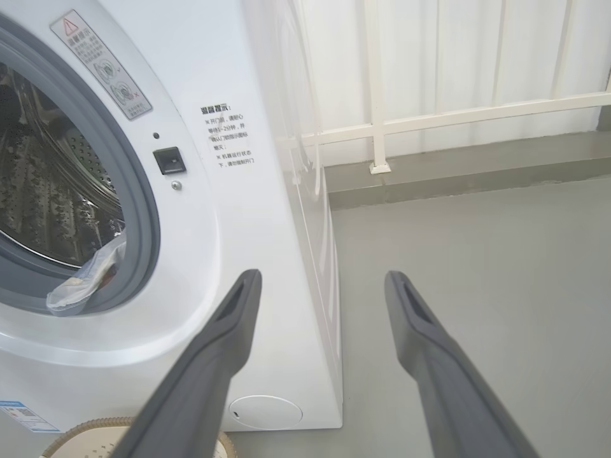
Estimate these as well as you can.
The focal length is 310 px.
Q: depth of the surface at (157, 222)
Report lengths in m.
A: 0.289 m
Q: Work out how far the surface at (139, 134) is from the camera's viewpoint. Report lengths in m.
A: 0.243 m
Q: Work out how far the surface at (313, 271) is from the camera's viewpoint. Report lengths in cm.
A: 31.8 cm
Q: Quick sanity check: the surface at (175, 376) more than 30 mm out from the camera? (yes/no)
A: yes
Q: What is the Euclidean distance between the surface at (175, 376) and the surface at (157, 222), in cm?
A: 25.7 cm
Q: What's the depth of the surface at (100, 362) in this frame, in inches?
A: 15.5 in
